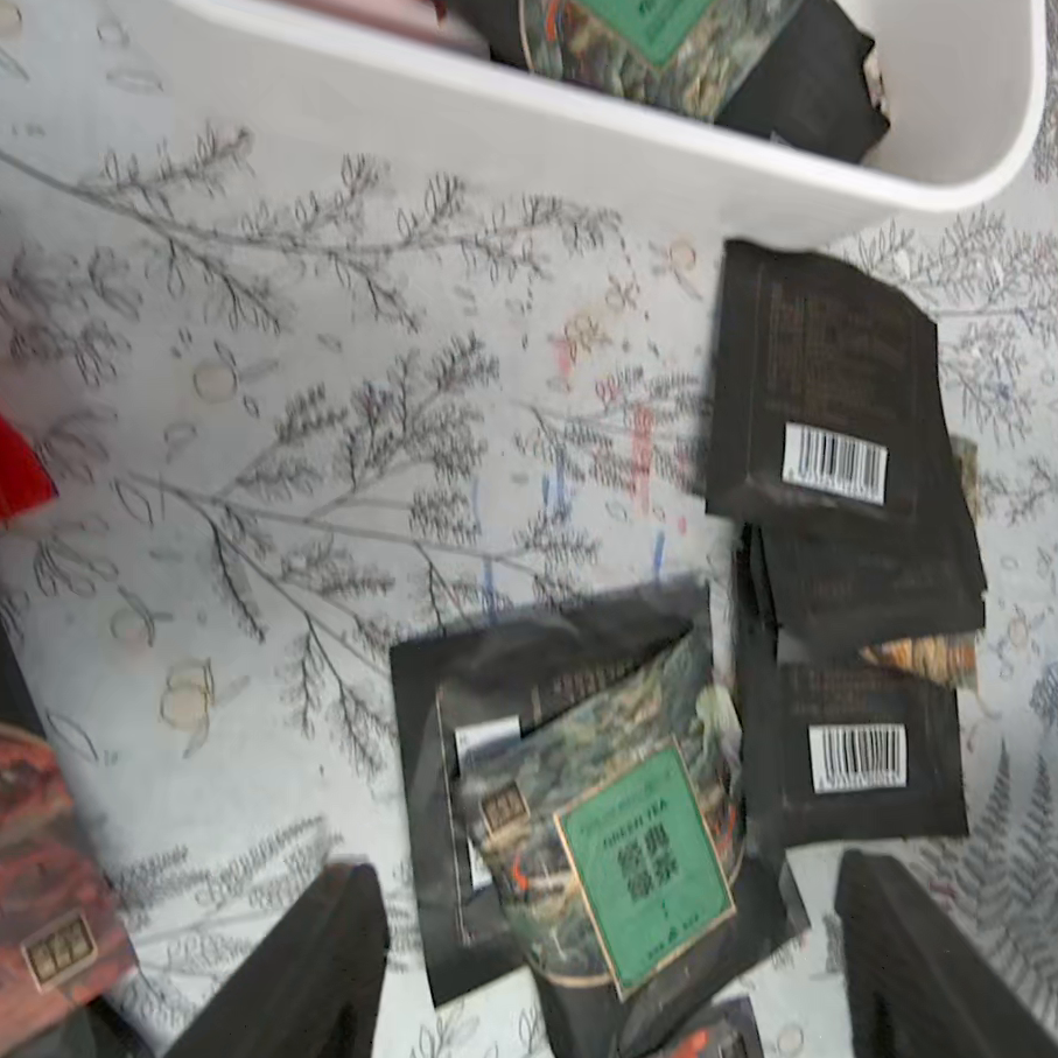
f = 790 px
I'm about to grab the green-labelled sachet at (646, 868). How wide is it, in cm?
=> That'd be about 4cm.
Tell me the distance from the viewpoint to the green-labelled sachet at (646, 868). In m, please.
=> It's 0.21m away.
